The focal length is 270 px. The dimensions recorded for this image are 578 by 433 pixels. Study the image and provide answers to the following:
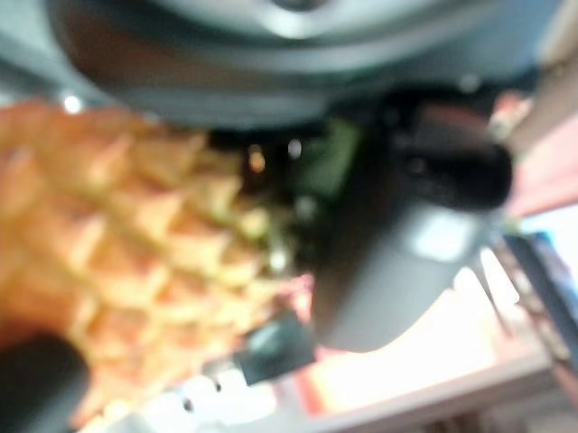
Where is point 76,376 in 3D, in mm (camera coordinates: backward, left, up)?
(-69, 57, -38)

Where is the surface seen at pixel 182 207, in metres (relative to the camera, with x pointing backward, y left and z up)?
(-0.083, 0.036, 0.006)

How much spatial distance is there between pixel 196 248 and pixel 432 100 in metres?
0.07

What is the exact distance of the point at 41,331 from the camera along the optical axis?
6.8cm

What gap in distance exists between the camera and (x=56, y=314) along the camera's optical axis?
0.07 m

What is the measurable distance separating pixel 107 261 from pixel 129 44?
0.198 feet

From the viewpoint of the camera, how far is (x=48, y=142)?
0.228ft

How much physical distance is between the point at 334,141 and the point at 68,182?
7.2 cm

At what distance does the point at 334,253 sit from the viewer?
0.08 m

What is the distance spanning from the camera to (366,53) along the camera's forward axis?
0.162 ft

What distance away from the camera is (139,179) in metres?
0.09

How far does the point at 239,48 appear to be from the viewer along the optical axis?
51 mm

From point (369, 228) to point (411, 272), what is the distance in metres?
0.01

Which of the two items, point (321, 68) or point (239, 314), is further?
point (239, 314)

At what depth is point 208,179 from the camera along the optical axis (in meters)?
0.08

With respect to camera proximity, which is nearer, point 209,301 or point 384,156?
point 384,156

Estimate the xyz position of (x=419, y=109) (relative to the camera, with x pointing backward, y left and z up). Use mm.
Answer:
(-54, -23, 23)

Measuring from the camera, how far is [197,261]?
0.279 ft
